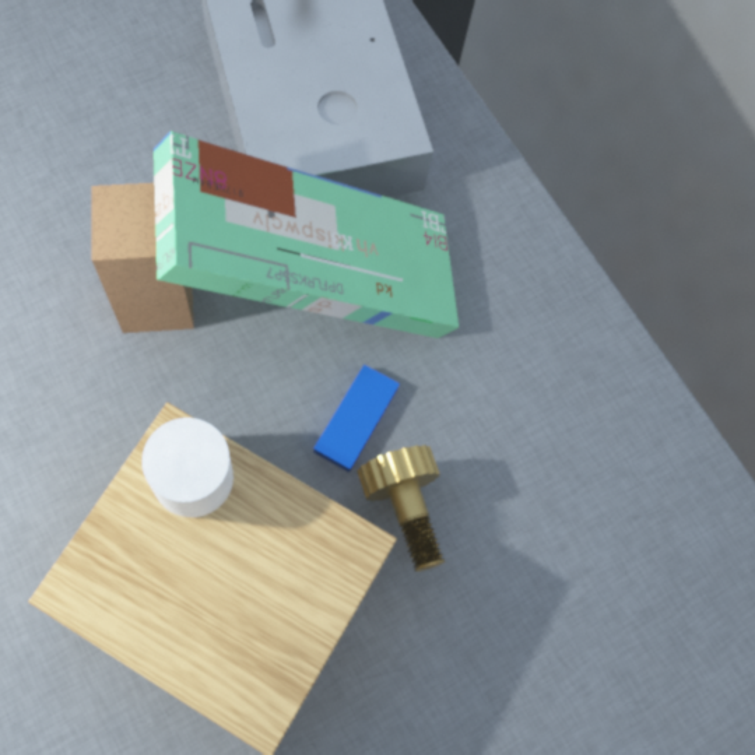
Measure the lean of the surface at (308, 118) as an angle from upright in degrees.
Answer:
90°
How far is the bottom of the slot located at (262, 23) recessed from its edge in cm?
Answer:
1.0 cm
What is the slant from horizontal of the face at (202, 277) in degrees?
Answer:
89°
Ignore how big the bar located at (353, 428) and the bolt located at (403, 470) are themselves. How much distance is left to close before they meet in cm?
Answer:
0.7 cm
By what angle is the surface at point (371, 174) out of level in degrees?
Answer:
90°
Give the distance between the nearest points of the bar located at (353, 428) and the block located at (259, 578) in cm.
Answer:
3.6 cm
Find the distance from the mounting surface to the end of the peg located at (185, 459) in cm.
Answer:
4.0 cm
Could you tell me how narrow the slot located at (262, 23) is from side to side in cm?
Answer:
1.0 cm
